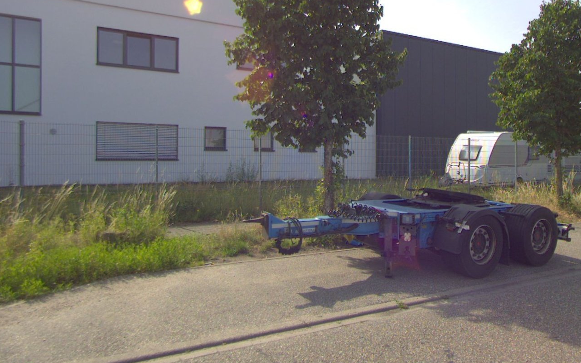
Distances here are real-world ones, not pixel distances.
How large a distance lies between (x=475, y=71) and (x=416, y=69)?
207 inches

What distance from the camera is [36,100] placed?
1893 cm

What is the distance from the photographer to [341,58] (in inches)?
307

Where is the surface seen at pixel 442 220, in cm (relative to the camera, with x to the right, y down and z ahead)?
(202, 50, 579)

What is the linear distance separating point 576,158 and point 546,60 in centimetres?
1250

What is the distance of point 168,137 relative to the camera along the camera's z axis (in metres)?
21.1

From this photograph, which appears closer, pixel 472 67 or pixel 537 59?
pixel 537 59

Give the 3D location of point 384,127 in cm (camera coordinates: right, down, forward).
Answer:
(551, -304, 2553)

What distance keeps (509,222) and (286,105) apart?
13.8ft

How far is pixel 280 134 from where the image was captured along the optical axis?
27.3ft

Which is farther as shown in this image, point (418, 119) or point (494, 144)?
point (418, 119)

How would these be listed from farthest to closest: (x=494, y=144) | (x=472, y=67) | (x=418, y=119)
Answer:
(x=472, y=67) > (x=418, y=119) > (x=494, y=144)

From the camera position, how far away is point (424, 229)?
19.6ft

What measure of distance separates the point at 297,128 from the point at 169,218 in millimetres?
3621

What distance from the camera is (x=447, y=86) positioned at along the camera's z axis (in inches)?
1087

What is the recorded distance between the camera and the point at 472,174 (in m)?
17.8

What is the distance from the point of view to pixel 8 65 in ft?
60.6

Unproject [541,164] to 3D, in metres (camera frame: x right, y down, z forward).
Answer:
(11.60, -0.71, 19.47)

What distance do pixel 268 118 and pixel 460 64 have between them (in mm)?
23641

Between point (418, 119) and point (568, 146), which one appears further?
point (418, 119)

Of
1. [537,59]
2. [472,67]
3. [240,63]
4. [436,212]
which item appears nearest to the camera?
[436,212]

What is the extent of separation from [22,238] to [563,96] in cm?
1243

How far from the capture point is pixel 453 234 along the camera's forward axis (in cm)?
568
